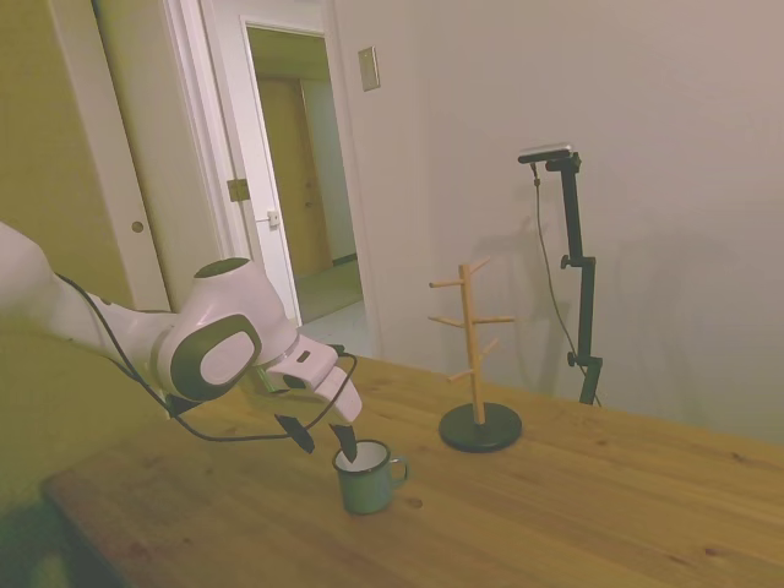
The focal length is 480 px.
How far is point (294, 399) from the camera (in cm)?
67.5
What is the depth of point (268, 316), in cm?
60.2
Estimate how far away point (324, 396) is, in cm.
61.9
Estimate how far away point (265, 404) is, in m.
0.725
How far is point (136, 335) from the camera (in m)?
0.589
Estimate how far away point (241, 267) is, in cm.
58.0
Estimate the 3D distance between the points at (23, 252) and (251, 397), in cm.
39.0
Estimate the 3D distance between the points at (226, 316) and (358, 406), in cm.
21.6
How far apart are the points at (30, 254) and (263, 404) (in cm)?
39.1
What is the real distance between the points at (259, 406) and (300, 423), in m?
0.071
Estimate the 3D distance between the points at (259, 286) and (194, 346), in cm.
10.8
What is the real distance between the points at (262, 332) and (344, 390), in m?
0.132
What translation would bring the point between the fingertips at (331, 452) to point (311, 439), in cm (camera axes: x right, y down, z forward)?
-3.4, -1.5, 2.0
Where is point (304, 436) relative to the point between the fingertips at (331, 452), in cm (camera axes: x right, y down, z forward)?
-4.4, -2.3, 0.7
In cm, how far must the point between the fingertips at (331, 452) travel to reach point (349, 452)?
5.5
